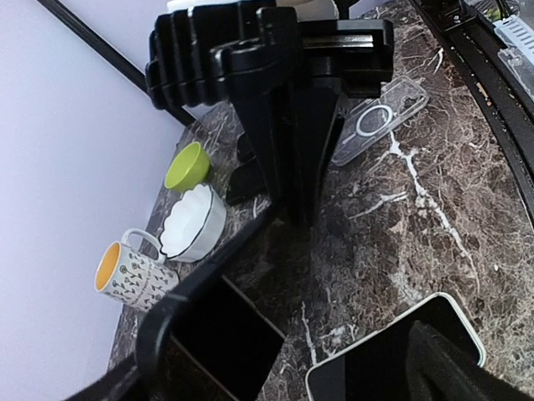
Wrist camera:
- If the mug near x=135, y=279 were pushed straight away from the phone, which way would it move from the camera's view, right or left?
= left
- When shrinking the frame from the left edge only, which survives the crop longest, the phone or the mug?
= the phone
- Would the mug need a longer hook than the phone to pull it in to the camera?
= yes
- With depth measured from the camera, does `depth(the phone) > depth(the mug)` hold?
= no
